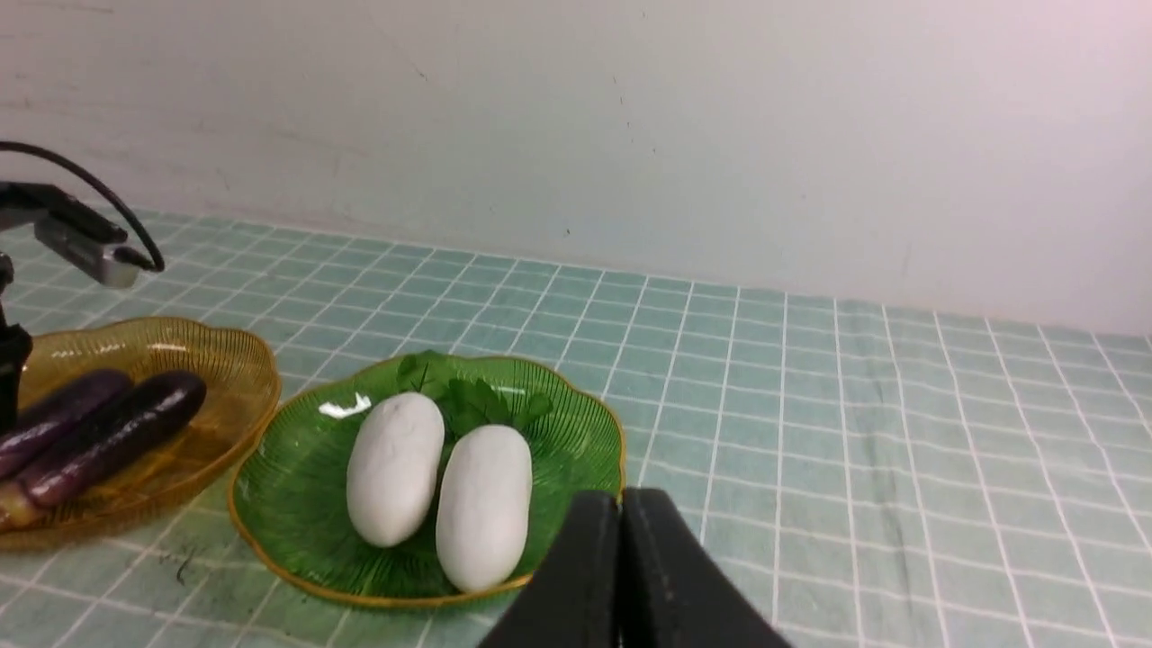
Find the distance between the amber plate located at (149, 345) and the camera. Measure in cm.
About 66.9 cm
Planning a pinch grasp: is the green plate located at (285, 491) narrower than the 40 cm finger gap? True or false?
True
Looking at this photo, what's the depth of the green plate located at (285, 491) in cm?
About 55.1 cm
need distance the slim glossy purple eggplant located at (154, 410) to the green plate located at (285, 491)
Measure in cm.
About 12.9 cm
